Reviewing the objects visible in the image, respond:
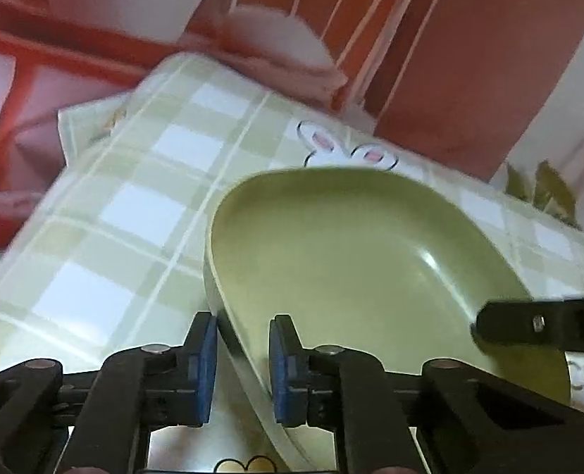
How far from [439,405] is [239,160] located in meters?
0.213

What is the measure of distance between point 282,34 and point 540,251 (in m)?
0.223

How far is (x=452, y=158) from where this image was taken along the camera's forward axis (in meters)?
0.385

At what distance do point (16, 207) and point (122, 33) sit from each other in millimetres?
191

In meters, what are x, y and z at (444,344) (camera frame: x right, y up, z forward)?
(0.062, -0.044, 0.205)

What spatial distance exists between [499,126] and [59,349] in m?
0.318

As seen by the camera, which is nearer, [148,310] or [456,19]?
[148,310]

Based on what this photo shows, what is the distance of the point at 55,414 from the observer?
0.267 feet

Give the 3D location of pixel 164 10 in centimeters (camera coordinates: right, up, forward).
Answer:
(-8.6, 15.4, 33.0)

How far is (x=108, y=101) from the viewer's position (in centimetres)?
37.7

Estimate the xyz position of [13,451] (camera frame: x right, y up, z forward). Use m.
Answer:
(-0.039, -0.032, 0.063)

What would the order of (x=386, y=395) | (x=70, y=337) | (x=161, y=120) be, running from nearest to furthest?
1. (x=386, y=395)
2. (x=70, y=337)
3. (x=161, y=120)

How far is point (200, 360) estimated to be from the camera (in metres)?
0.106

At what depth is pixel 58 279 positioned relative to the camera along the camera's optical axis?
0.628 feet

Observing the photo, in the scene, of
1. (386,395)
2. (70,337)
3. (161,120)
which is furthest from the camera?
(161,120)

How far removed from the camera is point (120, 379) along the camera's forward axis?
0.086 m

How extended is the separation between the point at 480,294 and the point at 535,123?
0.188 m

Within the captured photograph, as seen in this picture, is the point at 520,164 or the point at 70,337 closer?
the point at 70,337

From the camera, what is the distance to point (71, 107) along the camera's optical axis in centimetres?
37.9

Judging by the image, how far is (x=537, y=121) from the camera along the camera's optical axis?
341 millimetres

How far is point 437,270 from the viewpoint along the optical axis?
0.742 feet

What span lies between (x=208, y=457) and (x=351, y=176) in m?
0.124

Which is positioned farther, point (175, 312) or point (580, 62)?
point (580, 62)
